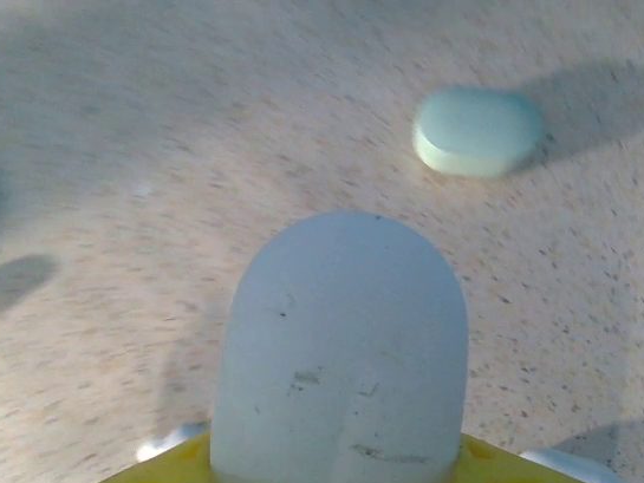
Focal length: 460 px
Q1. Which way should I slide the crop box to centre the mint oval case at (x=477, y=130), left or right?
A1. right

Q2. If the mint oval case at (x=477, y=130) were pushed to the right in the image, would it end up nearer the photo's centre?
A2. no

